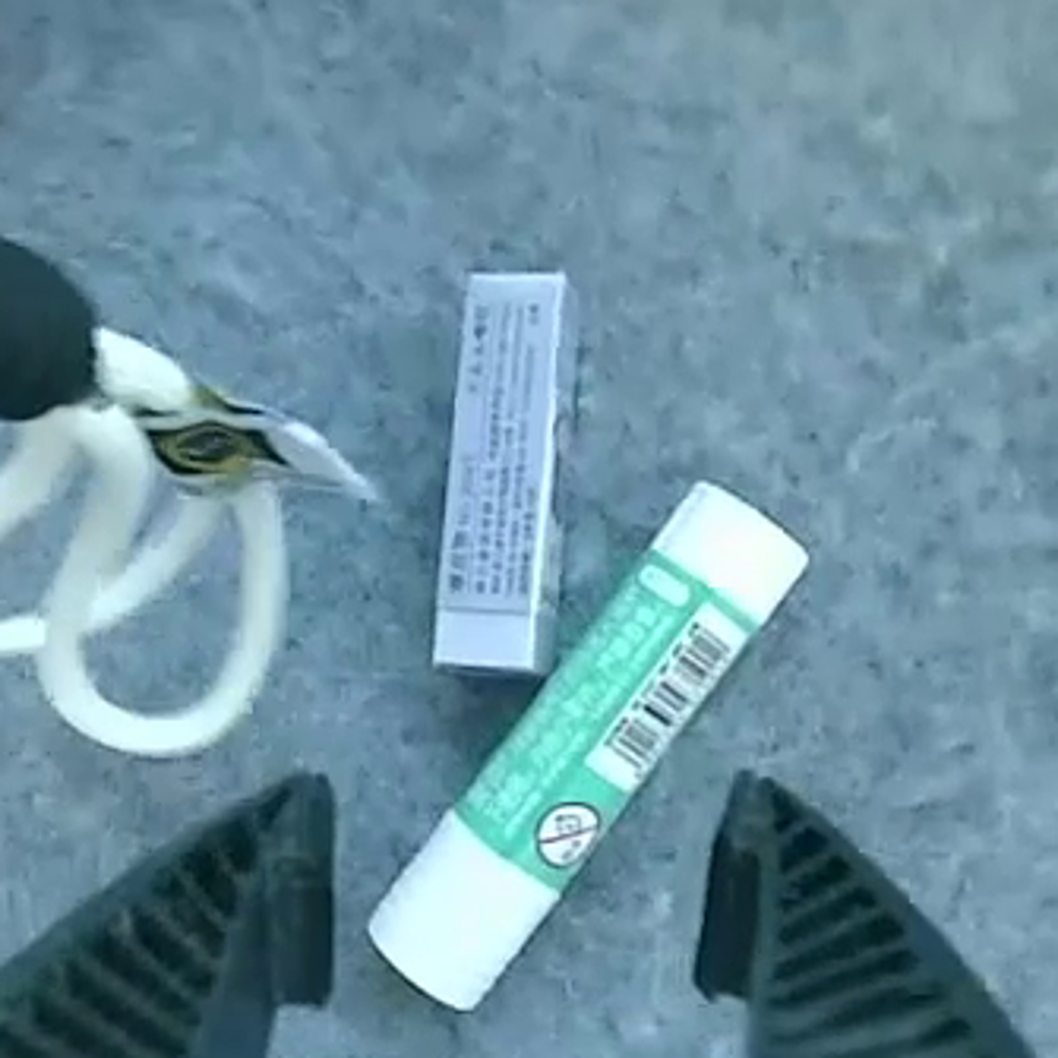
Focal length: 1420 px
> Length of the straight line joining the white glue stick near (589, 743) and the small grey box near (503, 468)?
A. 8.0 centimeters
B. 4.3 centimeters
B
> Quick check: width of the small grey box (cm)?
1.6 centimeters
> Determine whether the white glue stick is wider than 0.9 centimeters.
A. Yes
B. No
A
